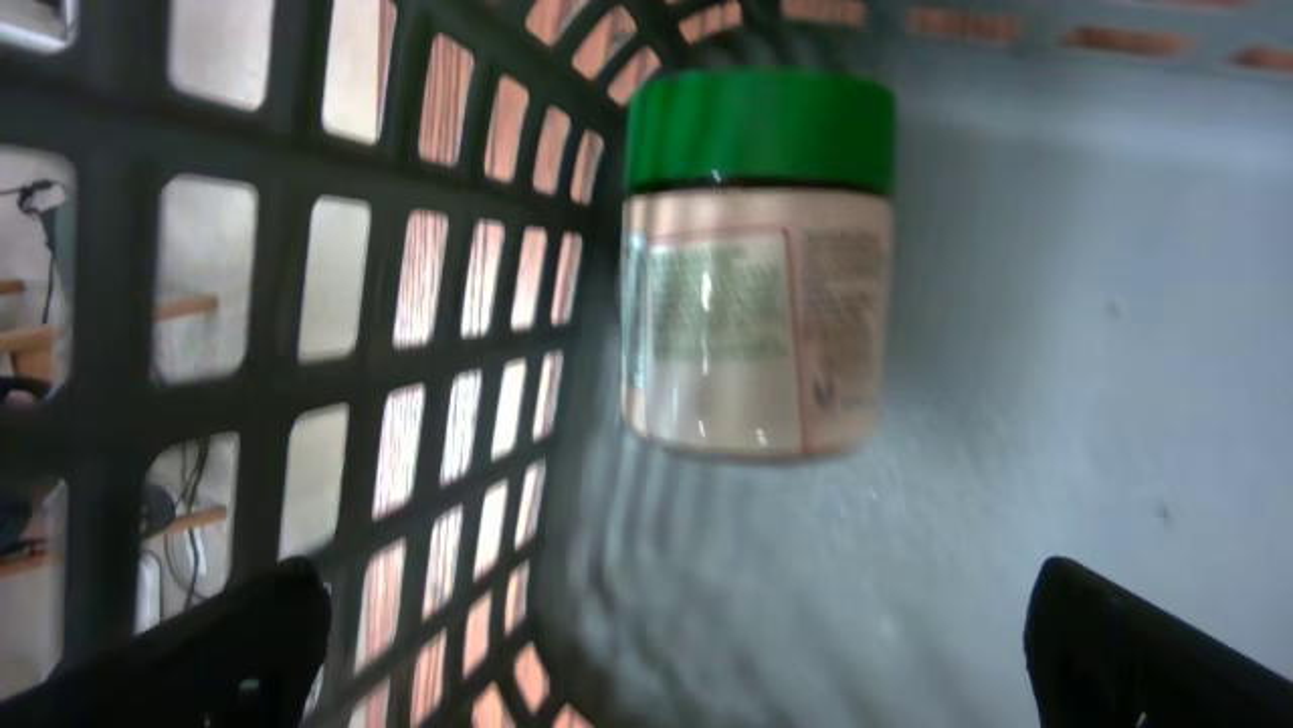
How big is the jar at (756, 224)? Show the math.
Physical span ≈ 8.3 cm
Edges: (752, 456), (760, 70)
Span in pixels = √((760 − 752)² + (456 − 70)²) = 386 px
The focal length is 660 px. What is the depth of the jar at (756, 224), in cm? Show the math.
Depth = focal length × physical span ÷ span in pixels = 660 × 8.3 ÷ 386 = 14.2 cm
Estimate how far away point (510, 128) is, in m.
0.144
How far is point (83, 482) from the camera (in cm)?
8.3
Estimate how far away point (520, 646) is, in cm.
23.5
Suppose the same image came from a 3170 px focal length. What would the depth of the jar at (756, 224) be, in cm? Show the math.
Depth = focal length × physical span ÷ span in pixels = 3170 × 8.3 ÷ 386 = 68.2 cm
